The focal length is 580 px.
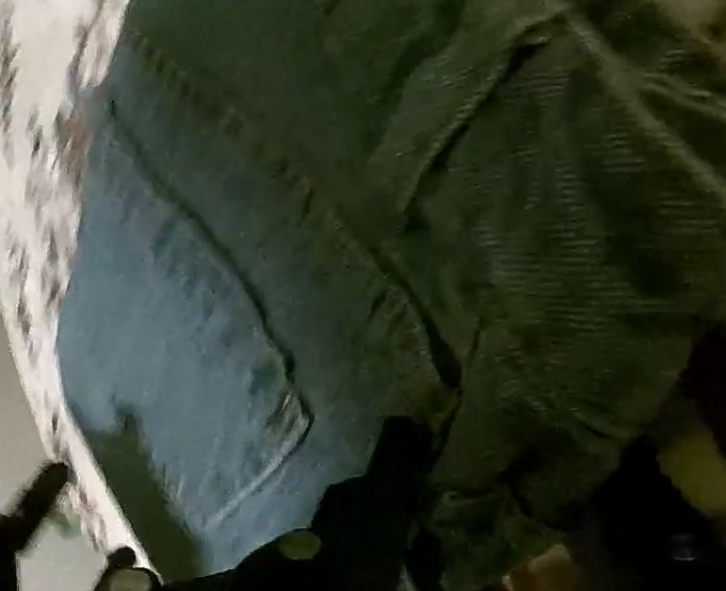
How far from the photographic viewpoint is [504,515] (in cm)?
10.0

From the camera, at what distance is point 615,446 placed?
85 millimetres

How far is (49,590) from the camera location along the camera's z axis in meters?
1.886

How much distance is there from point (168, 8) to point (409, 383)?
5.97 inches

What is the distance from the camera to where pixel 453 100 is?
104mm

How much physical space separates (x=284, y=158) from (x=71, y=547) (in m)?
2.569

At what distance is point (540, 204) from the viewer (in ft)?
0.310

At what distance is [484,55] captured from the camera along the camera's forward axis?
3.88 inches

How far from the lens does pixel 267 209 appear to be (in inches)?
5.97

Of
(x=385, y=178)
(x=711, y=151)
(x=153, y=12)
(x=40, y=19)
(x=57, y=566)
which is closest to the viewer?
(x=711, y=151)

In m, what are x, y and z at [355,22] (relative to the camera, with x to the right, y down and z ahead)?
(-0.004, -0.061, 0.122)

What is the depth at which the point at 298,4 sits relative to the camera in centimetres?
13.5

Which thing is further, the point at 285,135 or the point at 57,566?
the point at 57,566

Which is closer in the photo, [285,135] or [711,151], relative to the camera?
[711,151]

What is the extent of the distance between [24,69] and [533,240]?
667 millimetres

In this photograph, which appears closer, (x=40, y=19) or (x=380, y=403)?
(x=380, y=403)

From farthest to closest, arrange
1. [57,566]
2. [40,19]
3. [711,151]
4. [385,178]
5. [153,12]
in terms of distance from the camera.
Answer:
[57,566], [40,19], [153,12], [385,178], [711,151]

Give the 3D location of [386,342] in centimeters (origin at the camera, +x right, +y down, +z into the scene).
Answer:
(0.5, 1.0, 12.7)

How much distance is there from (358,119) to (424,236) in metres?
0.031

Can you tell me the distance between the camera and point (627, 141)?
0.268 ft

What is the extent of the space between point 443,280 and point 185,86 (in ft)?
0.381

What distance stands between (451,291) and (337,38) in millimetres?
65

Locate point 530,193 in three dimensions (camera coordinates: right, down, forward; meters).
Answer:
(0.028, -0.018, 0.096)
